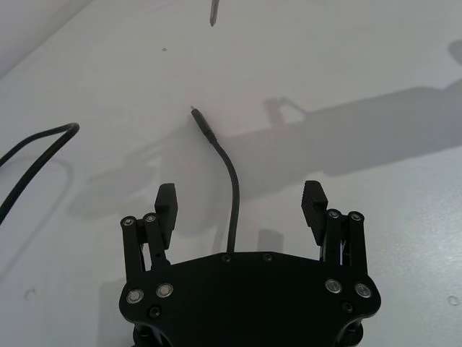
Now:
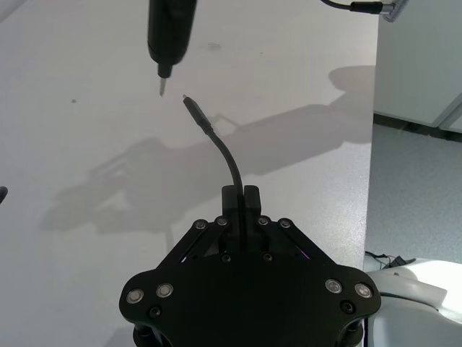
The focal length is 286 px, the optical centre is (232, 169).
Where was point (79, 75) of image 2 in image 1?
[182, 47]
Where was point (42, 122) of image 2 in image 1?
[146, 86]
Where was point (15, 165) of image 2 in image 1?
[121, 120]
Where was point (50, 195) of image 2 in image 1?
[146, 147]
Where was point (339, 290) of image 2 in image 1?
on the gripper
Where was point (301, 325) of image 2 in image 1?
on the gripper
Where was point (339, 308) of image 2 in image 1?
on the gripper
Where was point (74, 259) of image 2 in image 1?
hidden
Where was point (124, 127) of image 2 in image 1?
[218, 92]
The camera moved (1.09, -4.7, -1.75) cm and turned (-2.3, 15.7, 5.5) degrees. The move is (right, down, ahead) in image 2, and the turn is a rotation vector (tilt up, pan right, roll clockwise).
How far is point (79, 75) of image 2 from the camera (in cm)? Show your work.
Match in image 1: (182, 47)
Lens distortion: small
Without the rotation = (182, 47) rotated by (2.3, -15.7, -5.5) degrees = (79, 30)
Parallax in y = 30 - 75 = -45 px
Pixels from centre = 30 - 169 = -139 px
Depth = (focal length * move down - pixels from centre * move ahead) / parallax = (286 * (-4.7) - (-139) * (-1.75)) / (-45) = (-1344.2 - 243.25) / (-45) = -1587.45 / (-45) = 35.3 cm
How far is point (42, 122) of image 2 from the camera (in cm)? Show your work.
Match in image 1: (146, 86)
Lens distortion: small
Without the rotation = (146, 86) rotated by (2.3, -15.7, -5.5) degrees = (38, 75)
Parallax in y = 75 - 122 = -47 px
Pixels from centre = 75 - 169 = -94 px
Depth = (focal length * move down - pixels from centre * move ahead) / parallax = (286 * (-4.7) - (-94) * (-1.75)) / (-47) = (-1344.2 - 164.5) / (-47) = -1508.7 / (-47) = 32.1 cm
